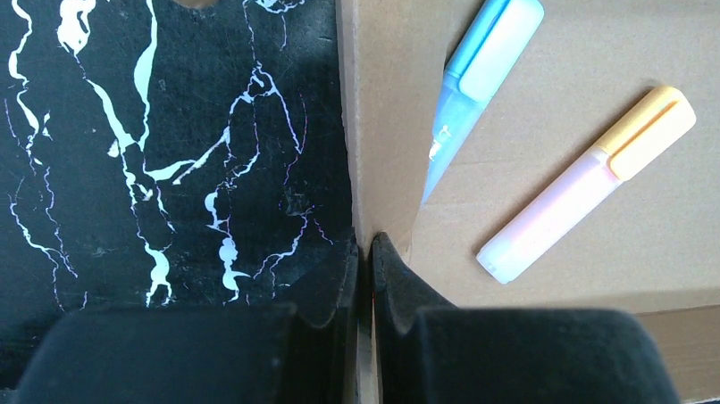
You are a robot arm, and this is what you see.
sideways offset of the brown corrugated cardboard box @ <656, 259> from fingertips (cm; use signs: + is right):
16
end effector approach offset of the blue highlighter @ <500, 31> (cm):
7
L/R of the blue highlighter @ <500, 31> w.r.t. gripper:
right
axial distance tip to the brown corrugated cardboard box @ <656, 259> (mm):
26
